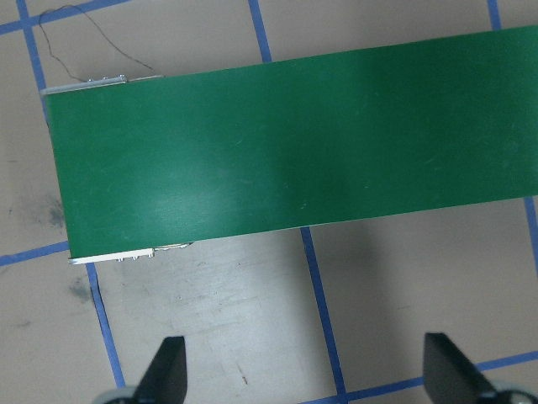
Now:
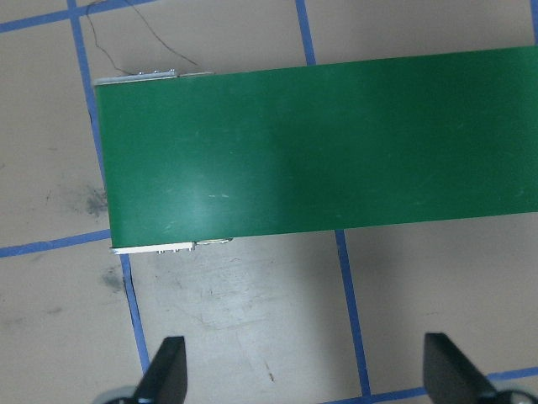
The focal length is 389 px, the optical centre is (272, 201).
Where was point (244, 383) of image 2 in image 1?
[218, 387]
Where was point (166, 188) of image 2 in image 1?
[122, 195]
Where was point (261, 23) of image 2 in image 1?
[214, 24]
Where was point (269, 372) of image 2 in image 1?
[242, 375]
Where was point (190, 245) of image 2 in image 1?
[149, 251]
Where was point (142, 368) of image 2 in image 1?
[114, 377]
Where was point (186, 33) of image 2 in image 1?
[140, 37]
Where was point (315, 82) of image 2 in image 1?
[266, 81]
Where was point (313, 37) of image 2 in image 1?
[268, 35]
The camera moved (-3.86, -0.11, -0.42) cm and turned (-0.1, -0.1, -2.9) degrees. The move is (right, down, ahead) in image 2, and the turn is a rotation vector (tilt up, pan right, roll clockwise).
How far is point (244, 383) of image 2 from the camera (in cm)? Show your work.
In image 1: (218, 387)
Lens distortion: small
With the camera's turn undone = (218, 387) rotated by (0.1, 0.1, 2.9) degrees = (209, 383)
Parallax in x = 209 - 244 = -35 px
Pixels from centre = 209 - 272 = -63 px
Depth = (focal length · move right - pixels from centre · move ahead) / parallax = (389 · (-3.86) - (-63) · (-0.42)) / (-35) = (-1501.54 - 26.46) / (-35) = -1528 / (-35) = 43.7 cm
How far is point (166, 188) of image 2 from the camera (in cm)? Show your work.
In image 1: (122, 195)
Lens distortion: small
With the camera's turn undone = (122, 195) rotated by (0.1, 0.1, 2.9) degrees = (123, 187)
Parallax in x = 123 - 166 = -43 px
Pixels from centre = 123 - 272 = -149 px
Depth = (focal length · move right - pixels from centre · move ahead) / parallax = (389 · (-3.86) - (-149) · (-0.42)) / (-43) = (-1501.54 - 62.58) / (-43) = -1564.12 / (-43) = 36.4 cm
